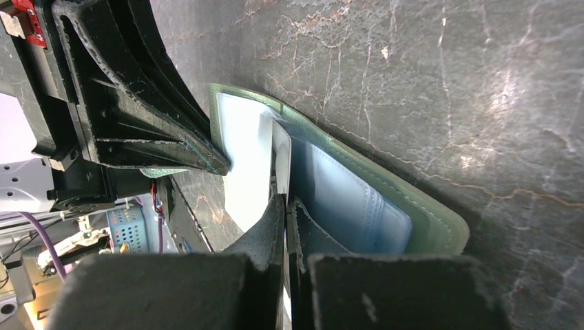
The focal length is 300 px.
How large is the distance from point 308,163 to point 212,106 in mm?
89

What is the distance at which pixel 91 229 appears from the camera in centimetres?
125.9

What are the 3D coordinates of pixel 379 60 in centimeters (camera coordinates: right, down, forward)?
(3.0, -3.6, 10.0)

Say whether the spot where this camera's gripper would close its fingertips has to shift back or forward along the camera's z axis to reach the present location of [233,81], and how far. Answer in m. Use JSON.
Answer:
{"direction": "forward", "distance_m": 0.049}

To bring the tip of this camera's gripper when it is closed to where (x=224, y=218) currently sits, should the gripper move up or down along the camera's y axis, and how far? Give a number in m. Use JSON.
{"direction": "down", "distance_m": 0.029}

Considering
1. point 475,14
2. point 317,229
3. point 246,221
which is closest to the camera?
point 475,14

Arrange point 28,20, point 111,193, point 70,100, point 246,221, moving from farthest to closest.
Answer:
point 111,193 > point 246,221 > point 70,100 > point 28,20

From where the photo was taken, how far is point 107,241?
132.2 centimetres

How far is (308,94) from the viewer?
13.5 cm

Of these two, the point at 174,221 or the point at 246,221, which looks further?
the point at 174,221

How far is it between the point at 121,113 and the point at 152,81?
29 mm

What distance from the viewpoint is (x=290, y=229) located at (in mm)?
98

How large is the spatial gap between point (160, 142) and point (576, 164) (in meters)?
0.18

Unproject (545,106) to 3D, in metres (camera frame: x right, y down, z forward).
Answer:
(0.057, -0.013, 0.066)

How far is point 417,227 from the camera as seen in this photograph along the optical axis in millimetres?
95

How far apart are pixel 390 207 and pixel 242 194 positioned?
121 millimetres

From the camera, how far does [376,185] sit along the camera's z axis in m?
0.10

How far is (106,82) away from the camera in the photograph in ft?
0.49

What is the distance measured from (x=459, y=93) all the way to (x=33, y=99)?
0.599 ft

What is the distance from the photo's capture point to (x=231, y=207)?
219 mm

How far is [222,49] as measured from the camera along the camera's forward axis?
0.21m

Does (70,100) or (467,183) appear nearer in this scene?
(467,183)

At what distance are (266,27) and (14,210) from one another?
43.4 cm

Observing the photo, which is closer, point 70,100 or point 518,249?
point 518,249

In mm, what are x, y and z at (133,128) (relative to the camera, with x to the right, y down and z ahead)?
(-95, -23, 180)

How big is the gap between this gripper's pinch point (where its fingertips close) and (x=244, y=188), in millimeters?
55

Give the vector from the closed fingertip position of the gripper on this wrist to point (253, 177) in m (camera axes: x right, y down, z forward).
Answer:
(-0.021, -0.010, 0.034)
